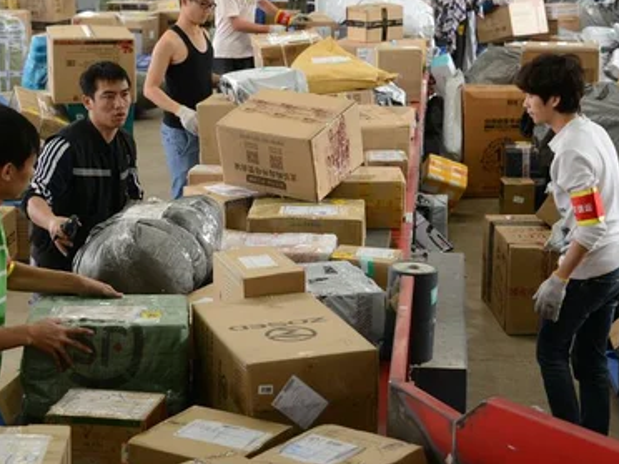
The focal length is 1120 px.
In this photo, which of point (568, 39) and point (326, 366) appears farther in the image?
point (568, 39)

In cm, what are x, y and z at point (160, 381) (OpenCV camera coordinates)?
(-34, 34, 258)

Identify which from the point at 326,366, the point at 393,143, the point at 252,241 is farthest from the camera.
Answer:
the point at 393,143

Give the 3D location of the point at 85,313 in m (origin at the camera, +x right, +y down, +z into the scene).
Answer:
(-0.52, 0.19, 2.59)

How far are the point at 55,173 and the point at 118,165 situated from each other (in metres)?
0.22

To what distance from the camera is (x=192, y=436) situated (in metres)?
2.33

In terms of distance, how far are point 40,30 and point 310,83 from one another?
6.41 m

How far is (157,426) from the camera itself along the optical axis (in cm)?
240

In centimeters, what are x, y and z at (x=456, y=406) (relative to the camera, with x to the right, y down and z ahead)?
(40, 47, 305)

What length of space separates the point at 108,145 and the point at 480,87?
14.0ft

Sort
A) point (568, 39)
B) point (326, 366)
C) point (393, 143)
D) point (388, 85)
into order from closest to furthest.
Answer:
1. point (326, 366)
2. point (393, 143)
3. point (388, 85)
4. point (568, 39)

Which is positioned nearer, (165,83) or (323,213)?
(323,213)

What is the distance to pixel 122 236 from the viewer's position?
289cm

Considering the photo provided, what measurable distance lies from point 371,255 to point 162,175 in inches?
187

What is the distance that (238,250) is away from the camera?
3.01 m

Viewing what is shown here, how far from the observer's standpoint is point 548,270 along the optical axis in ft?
17.1

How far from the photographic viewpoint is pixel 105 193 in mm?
3653

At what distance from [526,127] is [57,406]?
2.64 m

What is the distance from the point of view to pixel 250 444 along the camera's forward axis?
7.45 feet

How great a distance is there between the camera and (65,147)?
11.7 ft

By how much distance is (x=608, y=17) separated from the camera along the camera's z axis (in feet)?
36.1

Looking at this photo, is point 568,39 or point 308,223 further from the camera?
point 568,39

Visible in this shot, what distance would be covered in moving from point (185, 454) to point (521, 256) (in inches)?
126
